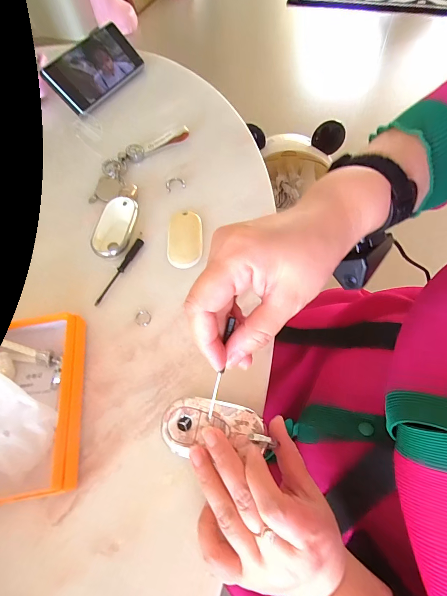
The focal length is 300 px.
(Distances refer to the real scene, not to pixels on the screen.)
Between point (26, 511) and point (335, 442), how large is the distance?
0.28 metres

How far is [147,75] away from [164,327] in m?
0.48

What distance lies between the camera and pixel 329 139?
0.64 m

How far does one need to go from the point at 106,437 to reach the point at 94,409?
0.090 feet

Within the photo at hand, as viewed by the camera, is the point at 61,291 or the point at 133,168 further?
the point at 133,168

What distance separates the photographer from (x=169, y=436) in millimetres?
231

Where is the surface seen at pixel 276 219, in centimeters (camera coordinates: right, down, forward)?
(3.3, -4.8, 18.2)

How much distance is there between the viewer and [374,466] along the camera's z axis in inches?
10.30

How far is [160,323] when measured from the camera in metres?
0.30

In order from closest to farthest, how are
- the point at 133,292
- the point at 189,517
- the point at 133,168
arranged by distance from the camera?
the point at 189,517
the point at 133,292
the point at 133,168

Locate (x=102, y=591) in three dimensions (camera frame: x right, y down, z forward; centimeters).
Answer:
(-8.3, 20.2, 20.4)

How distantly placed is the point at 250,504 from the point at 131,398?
13.1cm

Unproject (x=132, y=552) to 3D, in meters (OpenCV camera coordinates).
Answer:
(-0.066, 0.184, 0.215)

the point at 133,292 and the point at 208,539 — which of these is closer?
the point at 208,539

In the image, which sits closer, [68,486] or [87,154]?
[68,486]

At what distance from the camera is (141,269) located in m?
0.33

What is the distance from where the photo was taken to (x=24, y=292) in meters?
0.33

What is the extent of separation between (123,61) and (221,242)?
0.51 metres

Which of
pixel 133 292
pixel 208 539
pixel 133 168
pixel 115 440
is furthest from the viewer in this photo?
pixel 133 168

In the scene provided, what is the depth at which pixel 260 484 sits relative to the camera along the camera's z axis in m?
0.19

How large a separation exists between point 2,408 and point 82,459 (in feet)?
0.25

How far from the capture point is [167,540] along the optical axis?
0.22 m

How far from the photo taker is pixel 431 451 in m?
0.18
